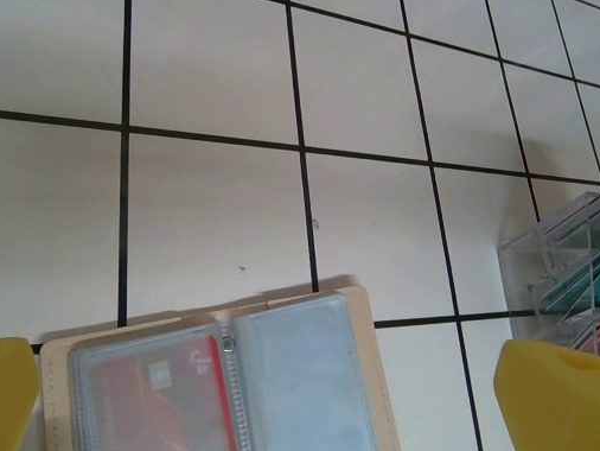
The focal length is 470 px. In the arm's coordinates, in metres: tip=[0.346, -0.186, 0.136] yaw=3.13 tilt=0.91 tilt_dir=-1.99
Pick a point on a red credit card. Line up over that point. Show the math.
Red credit card: at (160, 398)
Spot straight below the gripper: (135, 361)
Gap right in the picture ≈ 0.011 m
Gap up in the picture ≈ -0.014 m
Picture right, in the arm's axes = (cos(yaw), sin(yaw)) = (cos(3.13), sin(3.13)) = (-1.000, 0.012)
Picture up, in the arm's axes = (-sin(yaw), cos(yaw)) = (-0.012, -1.000)
Move = gap right * picture right + gap up * picture up = 0.011 * (-1.000, 0.012) + (-0.014) * (-0.012, -1.000) = (-0.011, 0.014) m
Goal = tip + move = (0.346, -0.186) + (-0.011, 0.014) = (0.335, -0.172) m
Distance to move = sqrt((-0.011)^2 + 0.014^2) = 0.018 m
Lined up before moving (within 0.02 m)? 0.018 < 0.02, so yes
